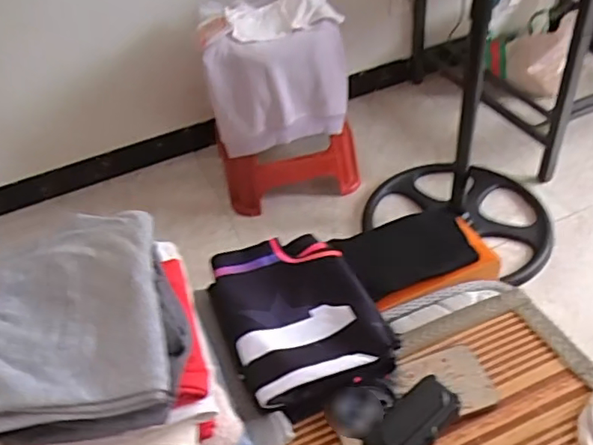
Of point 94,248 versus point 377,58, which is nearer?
point 94,248

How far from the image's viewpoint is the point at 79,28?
171.6cm

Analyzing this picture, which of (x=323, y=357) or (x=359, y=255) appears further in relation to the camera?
(x=359, y=255)

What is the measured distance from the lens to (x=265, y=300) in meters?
0.659

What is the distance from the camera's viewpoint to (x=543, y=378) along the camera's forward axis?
609 mm

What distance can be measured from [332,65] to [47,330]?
3.774ft

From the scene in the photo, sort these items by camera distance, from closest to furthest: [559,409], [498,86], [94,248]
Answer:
[94,248] < [559,409] < [498,86]

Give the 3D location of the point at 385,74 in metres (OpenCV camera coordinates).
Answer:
(0.324, -0.539, 2.070)

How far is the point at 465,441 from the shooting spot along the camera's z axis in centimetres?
57.6

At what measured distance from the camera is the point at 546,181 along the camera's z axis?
1.572m

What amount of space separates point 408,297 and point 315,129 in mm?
893

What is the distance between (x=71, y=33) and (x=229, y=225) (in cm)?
77.2

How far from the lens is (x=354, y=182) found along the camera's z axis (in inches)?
65.67

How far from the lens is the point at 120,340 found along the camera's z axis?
0.436m

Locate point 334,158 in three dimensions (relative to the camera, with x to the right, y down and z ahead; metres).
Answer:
(0.108, -0.182, 1.614)

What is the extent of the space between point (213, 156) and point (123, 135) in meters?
0.415

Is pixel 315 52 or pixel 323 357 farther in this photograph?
pixel 315 52

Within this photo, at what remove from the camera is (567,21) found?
1707 mm

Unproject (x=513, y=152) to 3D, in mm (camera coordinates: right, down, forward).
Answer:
(659, -213, 1724)

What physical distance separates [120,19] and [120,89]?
0.224m

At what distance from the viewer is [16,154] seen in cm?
198.6

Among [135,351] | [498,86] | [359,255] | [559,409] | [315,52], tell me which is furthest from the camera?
[498,86]

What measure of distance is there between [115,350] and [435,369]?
14.06 inches
